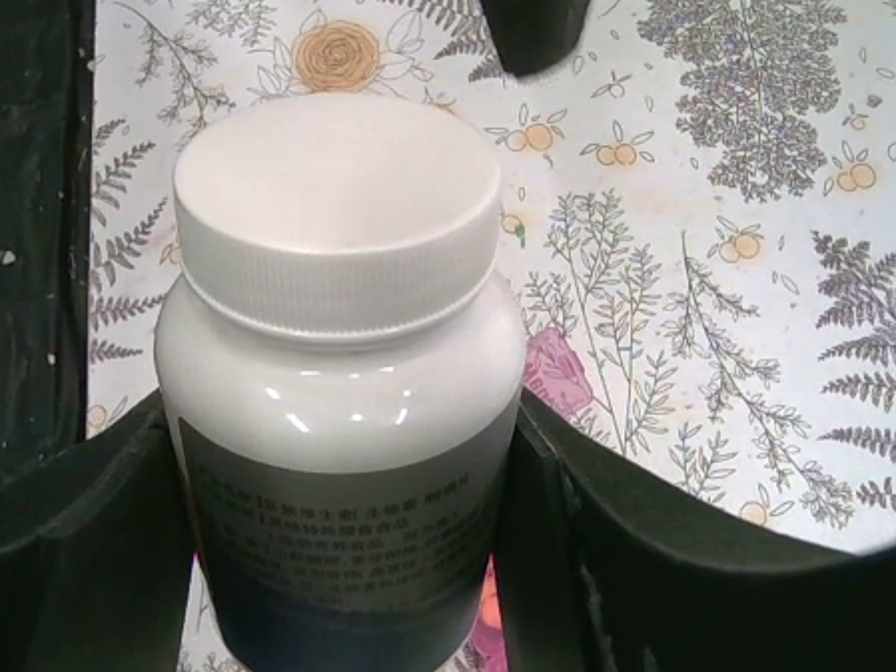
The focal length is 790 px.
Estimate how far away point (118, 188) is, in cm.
34.3
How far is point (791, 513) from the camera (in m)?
0.277
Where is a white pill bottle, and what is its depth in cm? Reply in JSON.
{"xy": [342, 343], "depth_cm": 8.7}
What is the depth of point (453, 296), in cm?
8.9
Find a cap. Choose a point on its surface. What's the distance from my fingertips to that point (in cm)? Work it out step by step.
Where the fingertips would meet: pixel (346, 388), depth ≈ 14.9 cm
Cap: pixel (338, 214), depth ≈ 8.4 cm
Forward = object depth − fingertip depth = 8.4 − 14.9 = -6.5 cm
Right of the fingertips ≈ 0.0 cm
Down from the fingertips ≈ -2.7 cm
Straight-line distance = √(forward² + right² + down²) = √((-6.5)² + 0.0² + (-2.7)²) = 7.0 cm
